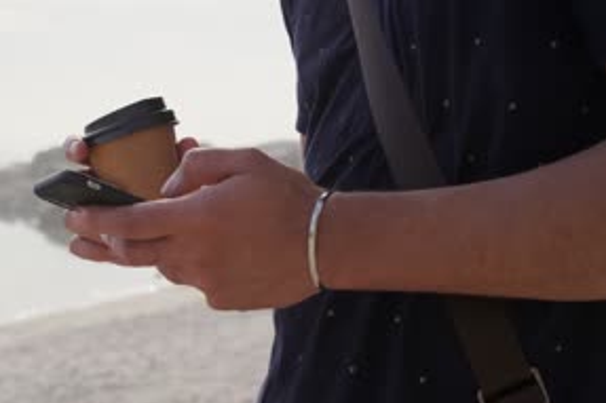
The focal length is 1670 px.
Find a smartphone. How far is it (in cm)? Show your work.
Location: (81, 190)
Edge pixels: (34, 186), (142, 199)
Apparent size = √((142 − 34)² + (199 − 186)²) = 109 px
True size ≈ 7.3 cm
Depth = focal length × true size ÷ apparent size = 1670 × 7.3 ÷ 109 = 111.8 cm
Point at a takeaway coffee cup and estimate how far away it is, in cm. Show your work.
Location: (136, 146)
Edge pixels: (119, 186), (155, 98)
Apparent size = √((155 − 119)² + (186 − 98)²) = 95 px
True size ≈ 6.9 cm
Depth = focal length × true size ÷ apparent size = 1670 × 6.9 ÷ 95 = 121.3 cm
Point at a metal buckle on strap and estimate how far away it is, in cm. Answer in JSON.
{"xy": [512, 393], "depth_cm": 112.9}
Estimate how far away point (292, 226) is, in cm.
107.7
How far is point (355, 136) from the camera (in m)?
1.209
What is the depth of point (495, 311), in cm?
112.7
